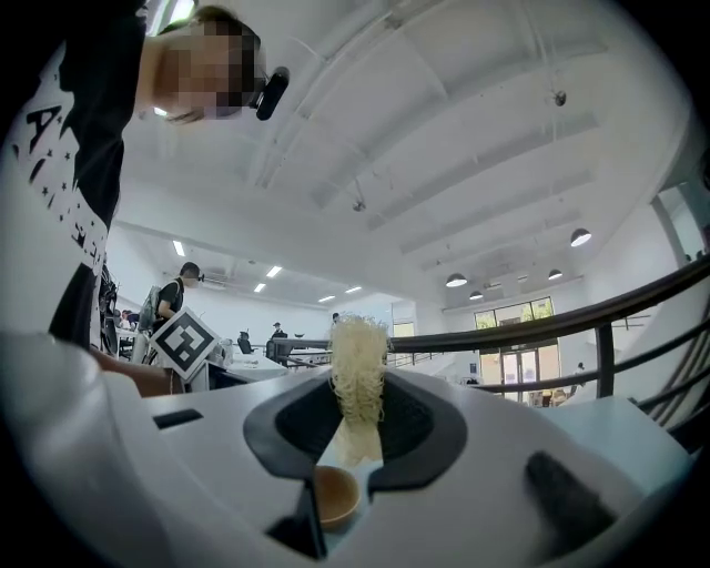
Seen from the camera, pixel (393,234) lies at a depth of 4.665 metres.
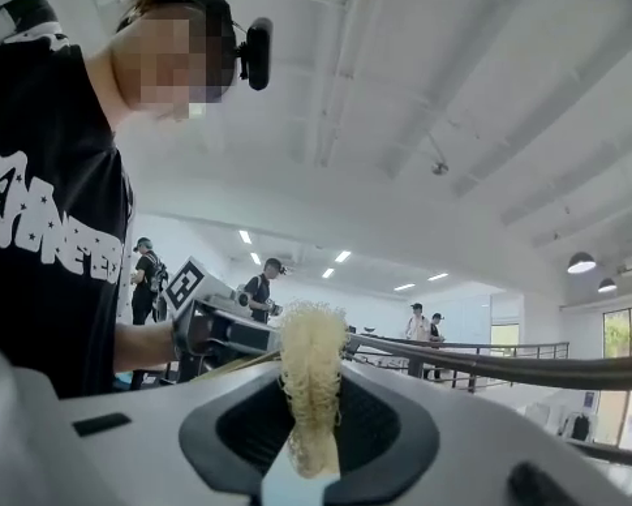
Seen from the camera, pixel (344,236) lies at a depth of 2.980 metres.
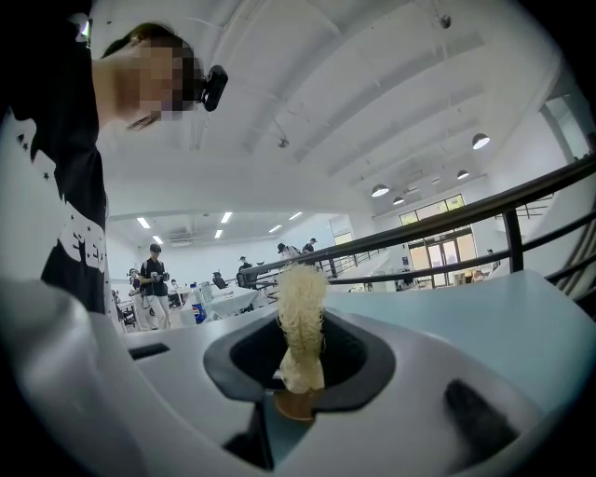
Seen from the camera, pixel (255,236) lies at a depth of 6.191 metres.
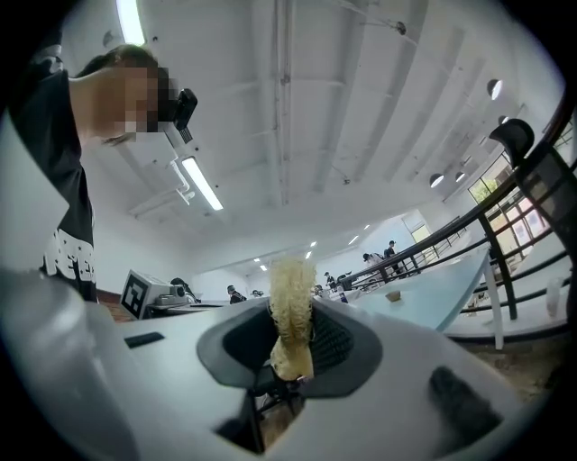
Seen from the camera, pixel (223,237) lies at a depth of 3.552 metres.
